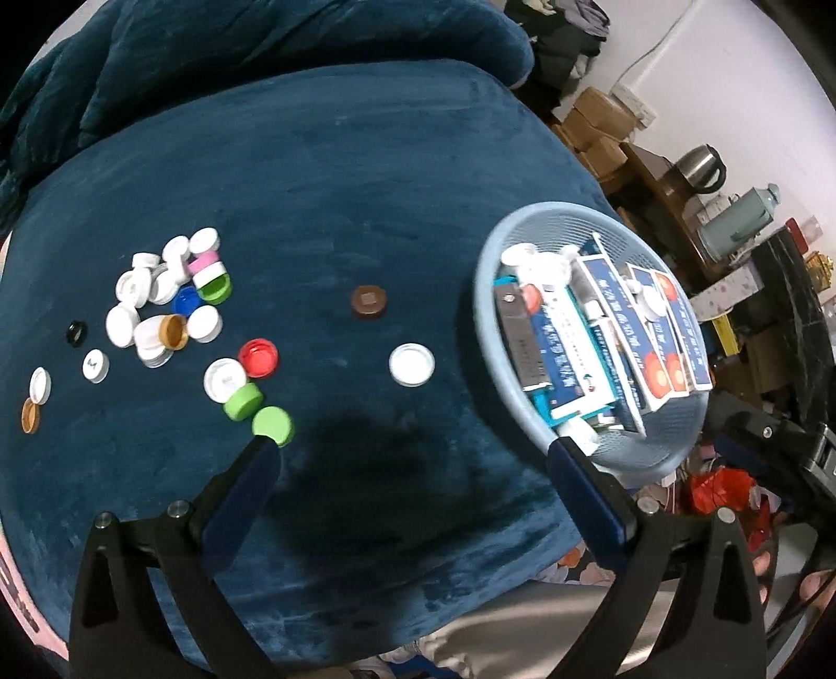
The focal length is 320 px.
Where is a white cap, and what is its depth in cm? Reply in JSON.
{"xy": [411, 364], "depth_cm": 23.9}
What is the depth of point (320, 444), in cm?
21.4
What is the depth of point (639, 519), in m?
0.059
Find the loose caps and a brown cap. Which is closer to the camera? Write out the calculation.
Loose caps: at (187, 301), depth ≈ 21.9 cm
Brown cap: at (369, 302), depth ≈ 25.1 cm
Depths: 21.9 < 25.1
Closer: loose caps
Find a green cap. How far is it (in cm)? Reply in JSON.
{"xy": [272, 426], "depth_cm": 20.3}
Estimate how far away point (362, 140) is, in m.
0.332
